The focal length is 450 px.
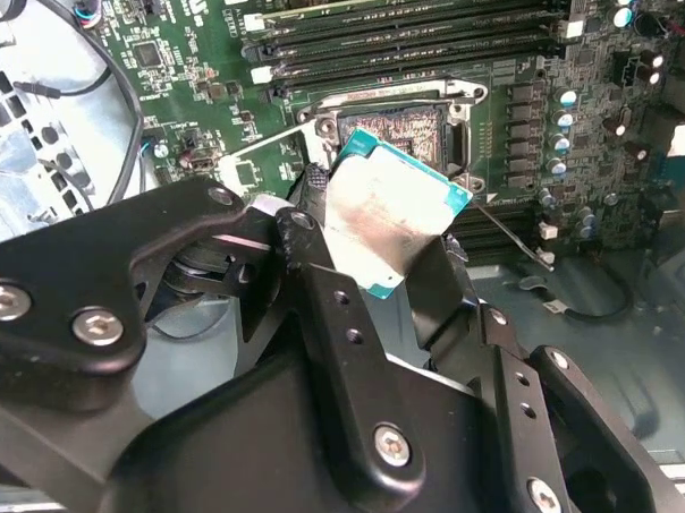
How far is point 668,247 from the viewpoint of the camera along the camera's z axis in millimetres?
257

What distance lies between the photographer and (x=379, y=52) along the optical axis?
225mm

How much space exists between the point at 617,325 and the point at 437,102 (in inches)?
6.34

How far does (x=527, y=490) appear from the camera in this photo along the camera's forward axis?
0.066 metres

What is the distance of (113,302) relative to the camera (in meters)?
0.065

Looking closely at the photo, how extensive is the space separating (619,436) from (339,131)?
0.198 metres

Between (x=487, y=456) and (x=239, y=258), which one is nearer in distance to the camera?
(x=487, y=456)

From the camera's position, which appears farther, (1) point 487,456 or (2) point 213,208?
(2) point 213,208

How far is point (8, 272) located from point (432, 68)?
0.707 ft

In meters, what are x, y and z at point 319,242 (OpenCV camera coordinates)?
(-0.006, -0.003, 0.108)

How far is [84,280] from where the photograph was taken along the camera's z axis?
0.067m

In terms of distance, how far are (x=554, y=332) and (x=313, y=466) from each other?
0.768 feet

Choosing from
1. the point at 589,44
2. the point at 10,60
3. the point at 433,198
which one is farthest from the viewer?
the point at 10,60

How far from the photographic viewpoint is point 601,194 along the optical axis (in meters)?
0.272

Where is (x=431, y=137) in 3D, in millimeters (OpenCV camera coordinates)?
(49, -66, 249)

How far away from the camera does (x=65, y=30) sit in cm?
23.7

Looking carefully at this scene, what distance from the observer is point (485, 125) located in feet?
0.811

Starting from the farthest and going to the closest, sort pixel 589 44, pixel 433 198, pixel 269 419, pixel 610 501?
pixel 589 44
pixel 433 198
pixel 610 501
pixel 269 419

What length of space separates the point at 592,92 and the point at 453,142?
0.076 m

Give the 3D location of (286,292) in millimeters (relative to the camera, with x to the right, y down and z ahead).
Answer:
(-12, 8, 95)

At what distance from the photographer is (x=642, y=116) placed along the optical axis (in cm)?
24.0

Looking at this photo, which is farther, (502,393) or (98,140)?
(98,140)
